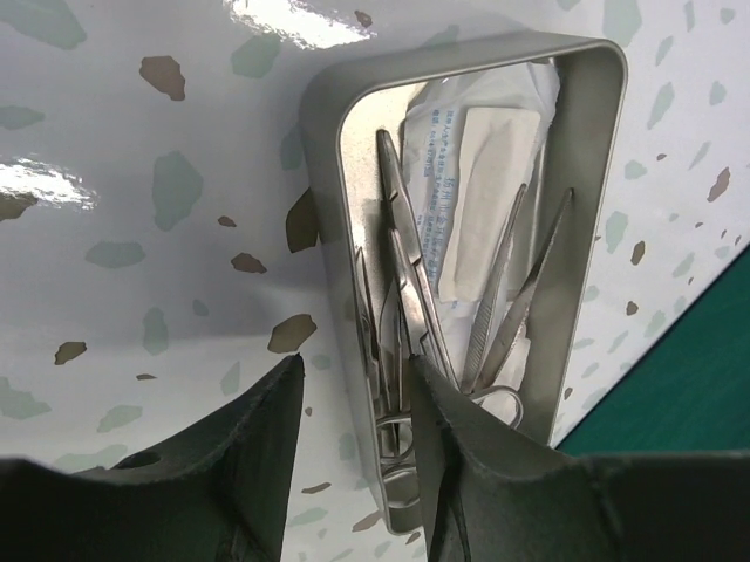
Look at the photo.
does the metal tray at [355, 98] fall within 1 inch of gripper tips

No

